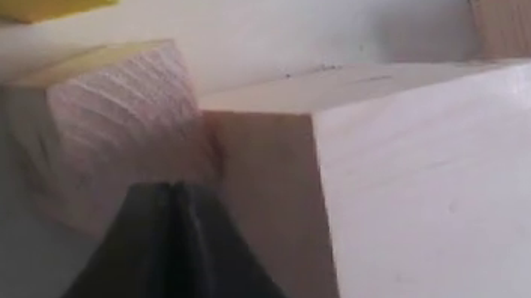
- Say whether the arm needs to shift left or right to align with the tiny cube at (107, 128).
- Left.
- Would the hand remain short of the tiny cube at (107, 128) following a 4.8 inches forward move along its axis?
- No.
